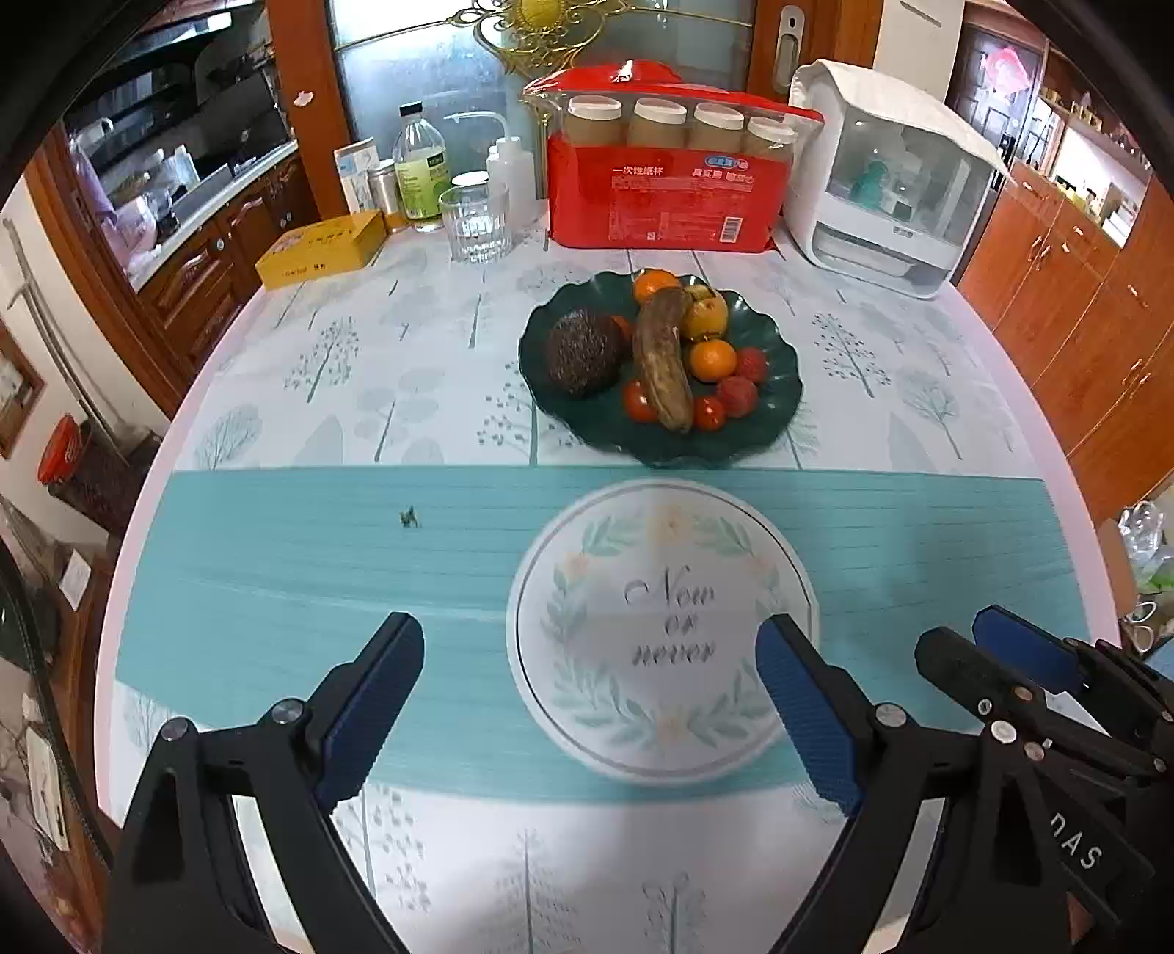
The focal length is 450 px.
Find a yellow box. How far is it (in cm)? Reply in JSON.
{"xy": [332, 246], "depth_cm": 45.8}
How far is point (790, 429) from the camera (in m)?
0.352
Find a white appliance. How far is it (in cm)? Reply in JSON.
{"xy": [886, 190], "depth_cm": 37.9}
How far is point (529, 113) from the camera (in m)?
0.436
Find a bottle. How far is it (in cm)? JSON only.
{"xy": [422, 166], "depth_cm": 44.8}
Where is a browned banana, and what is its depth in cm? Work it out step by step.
Pixel: (658, 326)
Opposite edges: (635, 360), (682, 359)
Apparent size = sqrt((682 - 635)^2 + (360 - 359)^2) = 47 px
Actual size: about 3.3 cm
Depth = focal length * actual size / apparent size = 450 * 3.3 / 47 = 31.6 cm
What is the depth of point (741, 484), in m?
0.324
